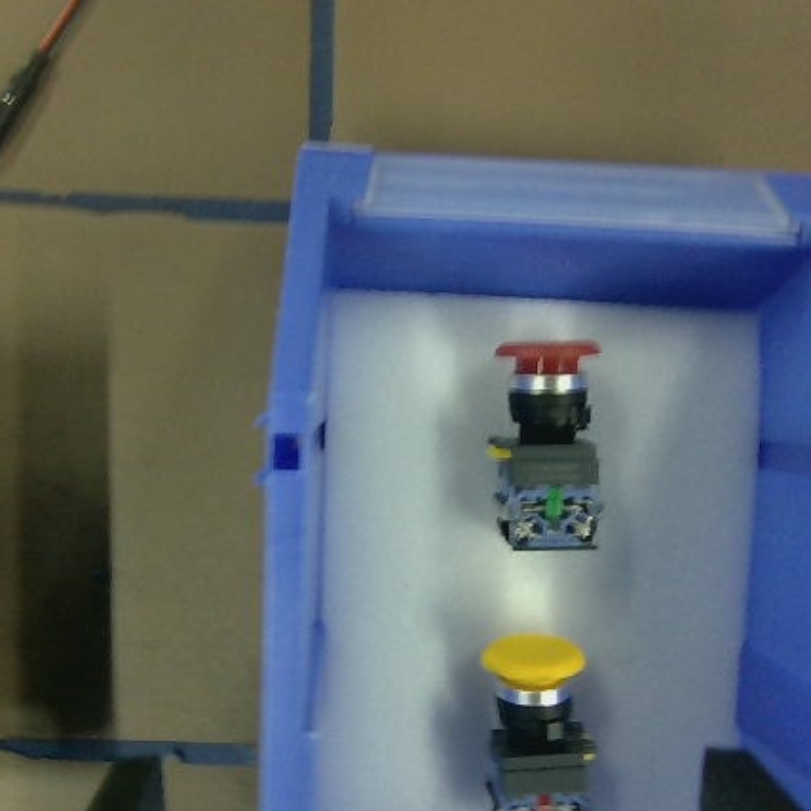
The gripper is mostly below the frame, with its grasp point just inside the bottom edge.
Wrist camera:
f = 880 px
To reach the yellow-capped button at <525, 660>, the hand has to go right.
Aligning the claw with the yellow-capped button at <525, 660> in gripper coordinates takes 5 cm right and 4 cm down.
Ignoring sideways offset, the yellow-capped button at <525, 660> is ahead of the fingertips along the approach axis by 19 cm.
